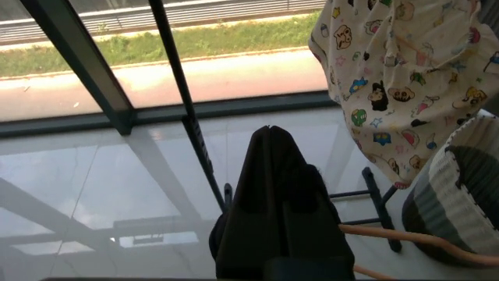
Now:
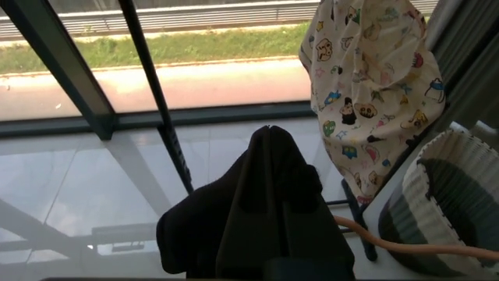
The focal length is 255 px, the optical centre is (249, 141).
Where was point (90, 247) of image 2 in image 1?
[113, 239]
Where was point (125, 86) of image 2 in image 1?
[139, 83]
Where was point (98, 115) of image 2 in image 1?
[118, 110]
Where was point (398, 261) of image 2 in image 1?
[424, 251]
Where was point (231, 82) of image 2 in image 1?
[245, 74]
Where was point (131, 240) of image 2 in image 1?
[151, 233]
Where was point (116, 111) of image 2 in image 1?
[135, 106]
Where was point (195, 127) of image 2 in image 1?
[211, 121]
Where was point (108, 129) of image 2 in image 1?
[128, 125]
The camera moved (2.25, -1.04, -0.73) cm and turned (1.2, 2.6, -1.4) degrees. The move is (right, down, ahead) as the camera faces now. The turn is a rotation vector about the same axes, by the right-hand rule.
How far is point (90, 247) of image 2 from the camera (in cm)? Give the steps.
Match in image 1: (113, 239)
Lens distortion: small
With the camera's turn undone = (113, 239) rotated by (-1.2, -2.6, 1.4) degrees = (94, 244)
Disparity in x = 94 - 90 = 4 px, too small to triangulate
Estimated depth ≈ 88.6 cm
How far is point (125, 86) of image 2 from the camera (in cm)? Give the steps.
Match in image 1: (139, 83)
Lens distortion: small
With the camera's turn undone = (139, 83) rotated by (-1.2, -2.6, 1.4) degrees = (127, 85)
Disparity in x = 127 - 125 = 2 px, too small to triangulate
Estimated depth ≈ 122.9 cm
